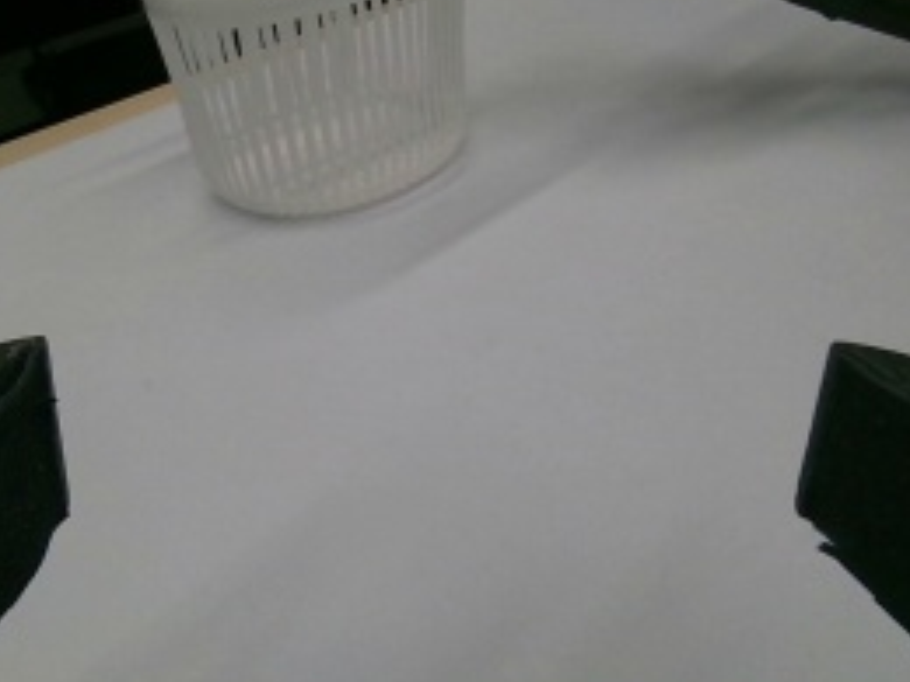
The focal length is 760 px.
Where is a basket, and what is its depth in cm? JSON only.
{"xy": [309, 75], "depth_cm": 29.2}
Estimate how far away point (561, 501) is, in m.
0.19
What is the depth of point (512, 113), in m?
0.40
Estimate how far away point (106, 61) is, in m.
1.40
